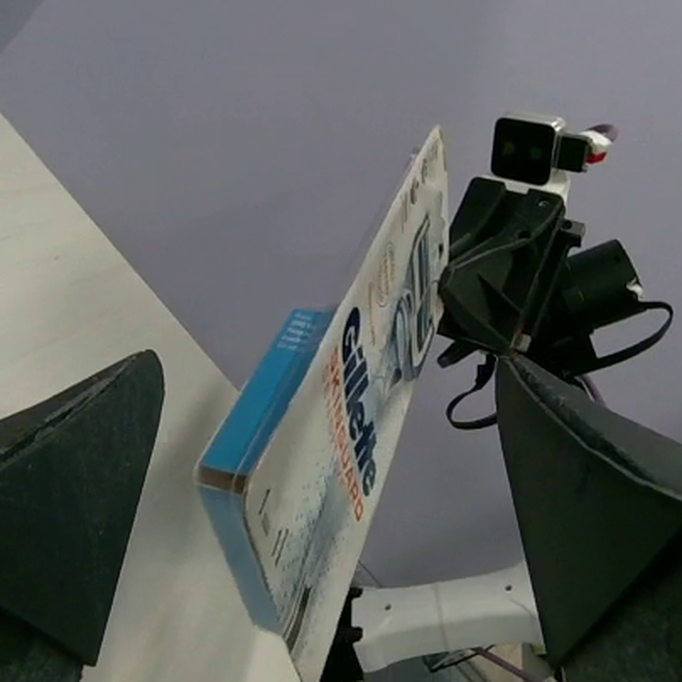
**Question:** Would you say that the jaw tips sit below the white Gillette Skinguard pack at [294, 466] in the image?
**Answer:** no

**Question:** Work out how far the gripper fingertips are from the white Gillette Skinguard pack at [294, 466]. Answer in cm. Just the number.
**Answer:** 3.4

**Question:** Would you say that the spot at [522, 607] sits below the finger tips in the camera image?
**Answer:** yes

